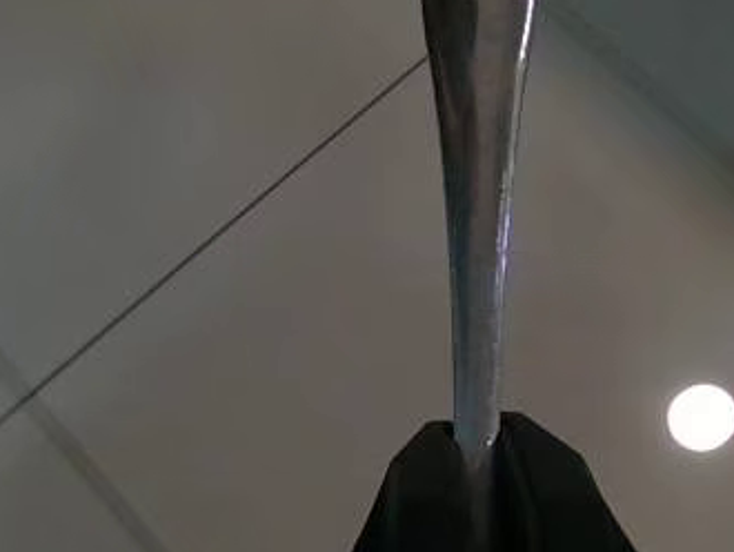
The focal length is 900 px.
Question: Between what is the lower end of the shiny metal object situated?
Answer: Between the black gripper fingers

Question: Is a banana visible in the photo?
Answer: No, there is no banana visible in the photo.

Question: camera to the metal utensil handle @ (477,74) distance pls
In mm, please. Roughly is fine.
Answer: 106 mm

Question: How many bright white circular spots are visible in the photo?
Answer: There is one bright white circular spot.

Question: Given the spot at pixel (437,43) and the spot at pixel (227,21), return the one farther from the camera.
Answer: the spot at pixel (227,21)

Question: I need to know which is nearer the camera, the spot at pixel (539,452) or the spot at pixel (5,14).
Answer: the spot at pixel (539,452)

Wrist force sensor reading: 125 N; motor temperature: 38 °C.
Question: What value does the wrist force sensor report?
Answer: The wrist force sensor reports 125 N.

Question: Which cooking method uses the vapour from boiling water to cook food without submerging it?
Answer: Steaming

